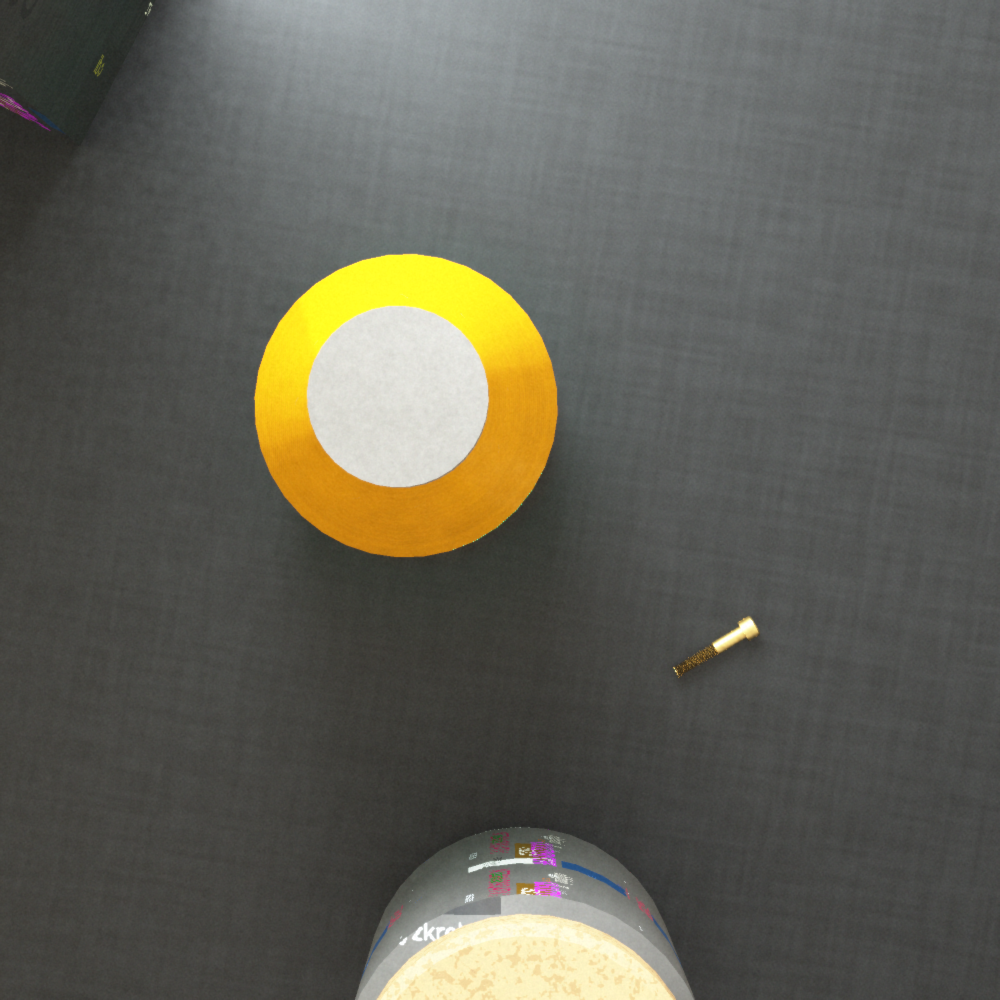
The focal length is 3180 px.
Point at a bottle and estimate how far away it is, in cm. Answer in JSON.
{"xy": [406, 405], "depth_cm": 52.5}
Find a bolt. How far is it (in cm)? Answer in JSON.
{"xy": [720, 645], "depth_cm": 67.1}
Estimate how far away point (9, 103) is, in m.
0.647
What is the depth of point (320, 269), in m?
0.675
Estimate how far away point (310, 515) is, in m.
0.568
